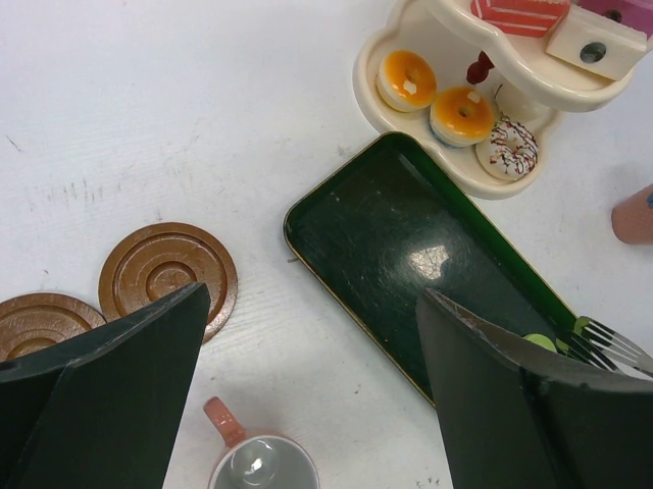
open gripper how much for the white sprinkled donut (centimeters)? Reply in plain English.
Looks like 6.1cm.
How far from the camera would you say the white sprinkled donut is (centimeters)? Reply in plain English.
It's 42.8cm away.
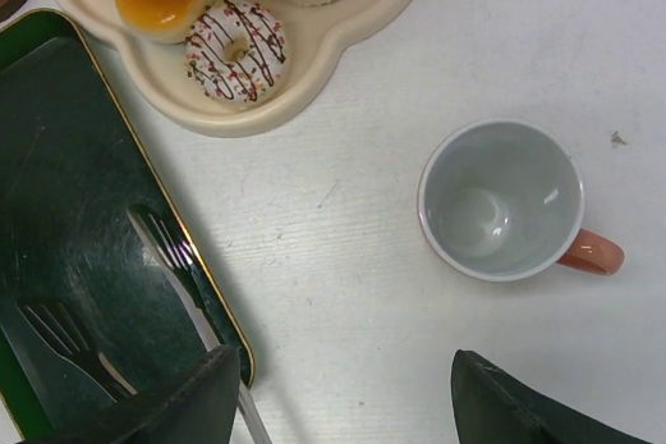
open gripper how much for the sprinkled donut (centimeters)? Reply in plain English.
Looks like 6.6cm.
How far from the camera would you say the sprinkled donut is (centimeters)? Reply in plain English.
It's 32.8cm away.
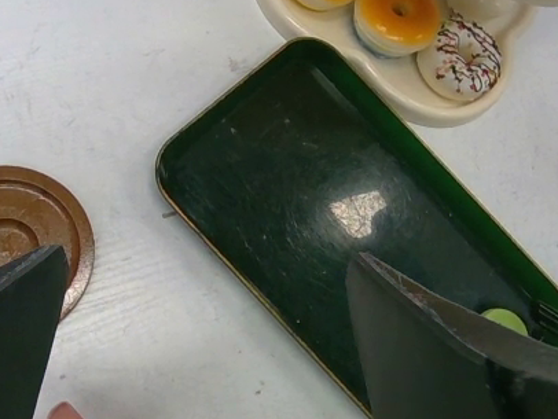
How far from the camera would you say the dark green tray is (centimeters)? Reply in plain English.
It's 40.0cm away.
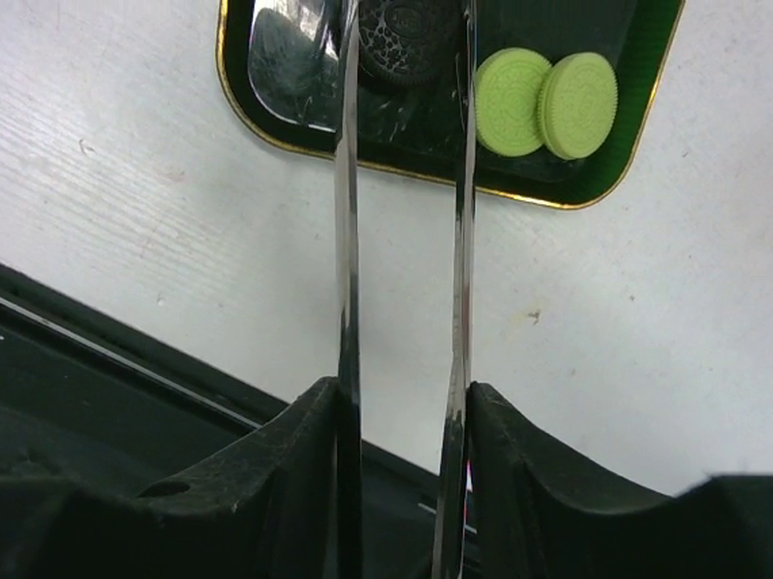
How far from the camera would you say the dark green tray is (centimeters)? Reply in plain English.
It's 20.7cm away.
